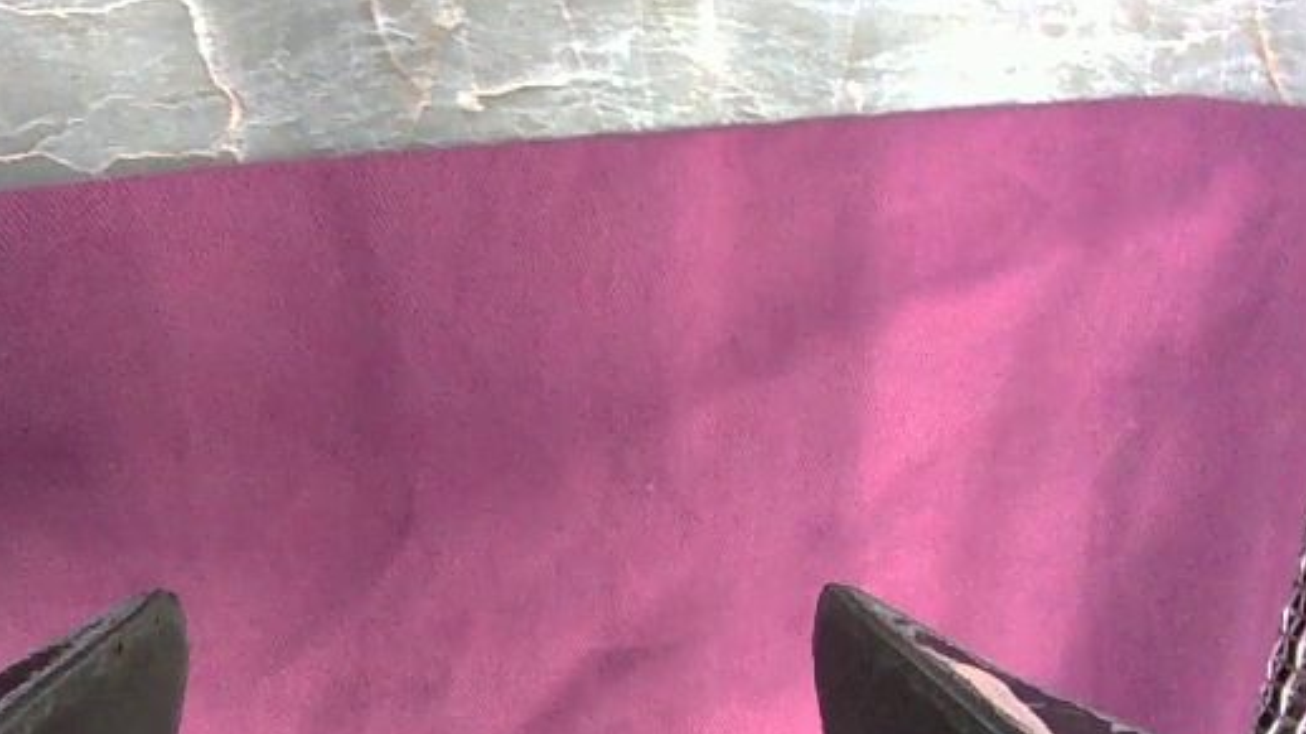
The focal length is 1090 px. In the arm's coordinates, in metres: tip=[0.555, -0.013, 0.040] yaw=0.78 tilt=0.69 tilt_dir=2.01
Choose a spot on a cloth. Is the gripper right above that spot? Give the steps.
Cloth: pixel (495, 409)
Spot straight below the gripper: (458, 565)
Error right in the picture ≈ 0.006 m
Error up in the picture ≈ 0.025 m
Picture right, in the arm's axes = (cos(yaw), sin(yaw)) = (cos(0.78), sin(0.78)) = (0.711, 0.703)
Picture up, in the arm's axes = (-sin(yaw), cos(yaw)) = (-0.703, 0.711)
Move = error right * picture right + error up * picture up = 0.006 * (0.711, 0.703) + 0.025 * (-0.703, 0.711) = (-0.013, 0.022) m
Goal = tip + move = (0.555, -0.013) + (-0.013, 0.022) = (0.542, 0.009) m
Distance to move = sqrt((-0.013)^2 + 0.022^2) = 0.026 m
Lined up (within 0.02 m)? 0.026 >= 0.02, so no
